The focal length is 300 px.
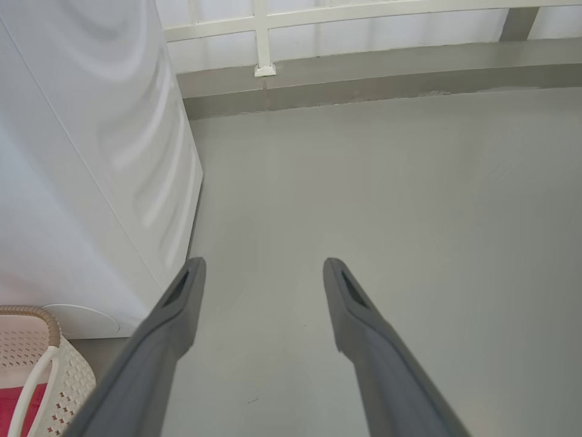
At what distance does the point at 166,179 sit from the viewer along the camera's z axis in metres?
0.44

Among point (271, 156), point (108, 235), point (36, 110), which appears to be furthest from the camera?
point (271, 156)

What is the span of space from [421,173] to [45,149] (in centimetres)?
65.2

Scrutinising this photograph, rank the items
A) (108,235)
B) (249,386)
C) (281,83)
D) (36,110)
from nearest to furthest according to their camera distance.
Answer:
(36,110) → (108,235) → (249,386) → (281,83)

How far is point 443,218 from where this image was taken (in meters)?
0.57

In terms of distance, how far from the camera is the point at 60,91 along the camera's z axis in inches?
8.68

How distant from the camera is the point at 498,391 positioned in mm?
381

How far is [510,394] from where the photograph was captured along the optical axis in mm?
379

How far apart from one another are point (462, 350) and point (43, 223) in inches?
19.98

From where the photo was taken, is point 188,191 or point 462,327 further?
point 188,191

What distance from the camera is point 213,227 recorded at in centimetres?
58.4

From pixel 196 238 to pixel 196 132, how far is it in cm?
42.2

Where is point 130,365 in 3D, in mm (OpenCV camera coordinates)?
(-33, 30, 56)

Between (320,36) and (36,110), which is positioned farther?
(320,36)

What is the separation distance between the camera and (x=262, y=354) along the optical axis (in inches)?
16.37

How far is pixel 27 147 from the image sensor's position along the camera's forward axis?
188mm

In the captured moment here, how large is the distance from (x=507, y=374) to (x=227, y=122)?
82.0 centimetres

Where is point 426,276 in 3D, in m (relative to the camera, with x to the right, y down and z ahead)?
(0.210, 0.091, 0.493)

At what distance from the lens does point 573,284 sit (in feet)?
1.55

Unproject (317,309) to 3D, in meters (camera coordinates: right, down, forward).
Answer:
(0.039, 0.137, 0.459)

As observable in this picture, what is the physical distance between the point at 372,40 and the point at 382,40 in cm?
3.2

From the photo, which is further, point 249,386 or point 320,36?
point 320,36

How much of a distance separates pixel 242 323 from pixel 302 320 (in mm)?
91
